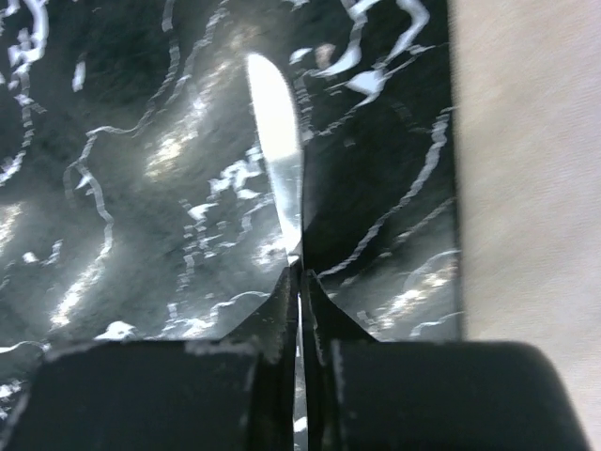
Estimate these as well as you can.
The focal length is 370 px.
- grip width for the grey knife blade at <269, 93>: 14mm.
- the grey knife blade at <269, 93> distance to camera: 128mm.
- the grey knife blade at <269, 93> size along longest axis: 72mm.
